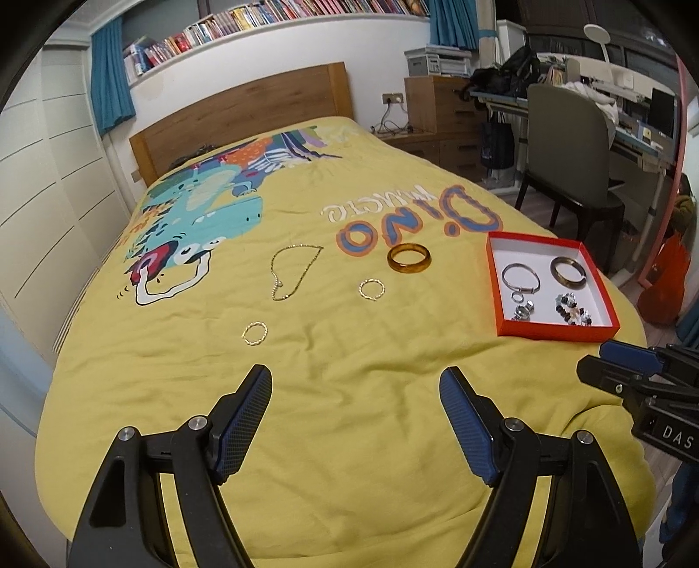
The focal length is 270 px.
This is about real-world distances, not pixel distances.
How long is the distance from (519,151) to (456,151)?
48.4 cm

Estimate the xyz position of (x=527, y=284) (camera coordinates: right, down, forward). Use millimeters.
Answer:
(281, -21, 374)

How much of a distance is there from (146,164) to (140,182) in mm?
183

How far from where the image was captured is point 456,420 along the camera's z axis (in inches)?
3.55

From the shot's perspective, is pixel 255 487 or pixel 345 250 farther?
pixel 345 250

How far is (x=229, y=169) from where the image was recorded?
1.15 meters

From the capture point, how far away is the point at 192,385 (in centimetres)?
32.6

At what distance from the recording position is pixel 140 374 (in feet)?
1.13

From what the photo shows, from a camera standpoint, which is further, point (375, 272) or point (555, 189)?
point (555, 189)

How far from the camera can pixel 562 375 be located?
0.26 m

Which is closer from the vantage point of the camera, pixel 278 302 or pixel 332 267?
pixel 278 302

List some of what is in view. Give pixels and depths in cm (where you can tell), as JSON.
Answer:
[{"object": "gold chain", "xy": [294, 271]}, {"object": "bed", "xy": [350, 415], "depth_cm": 27.4}, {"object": "amber bangle", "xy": [409, 259]}]

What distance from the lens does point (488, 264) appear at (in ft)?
1.36

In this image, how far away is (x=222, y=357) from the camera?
0.36 metres

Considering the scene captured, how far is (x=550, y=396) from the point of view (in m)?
0.24

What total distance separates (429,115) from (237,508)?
2.04m

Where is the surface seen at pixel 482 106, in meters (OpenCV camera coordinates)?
(0.799, -1.202, 1.239)

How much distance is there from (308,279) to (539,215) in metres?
1.67
